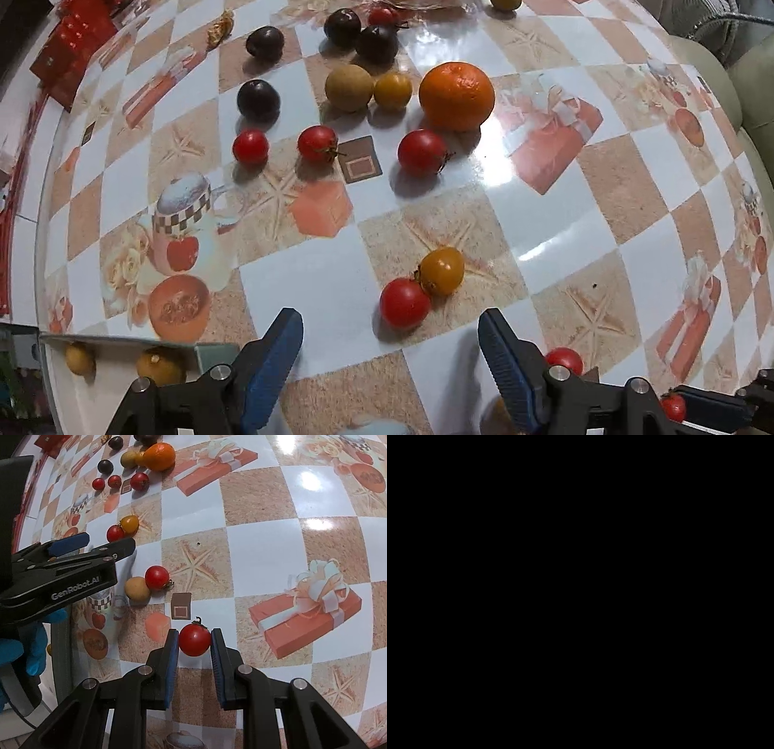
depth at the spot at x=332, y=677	115 mm.
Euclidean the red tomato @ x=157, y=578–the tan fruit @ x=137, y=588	23 mm.
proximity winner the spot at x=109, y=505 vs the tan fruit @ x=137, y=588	The tan fruit @ x=137, y=588.
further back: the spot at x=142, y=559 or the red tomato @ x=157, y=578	The spot at x=142, y=559.
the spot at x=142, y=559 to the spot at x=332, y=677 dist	220 mm.
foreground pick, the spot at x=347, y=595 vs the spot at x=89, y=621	The spot at x=347, y=595.
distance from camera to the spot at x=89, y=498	238 mm.
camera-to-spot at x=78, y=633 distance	224 mm.
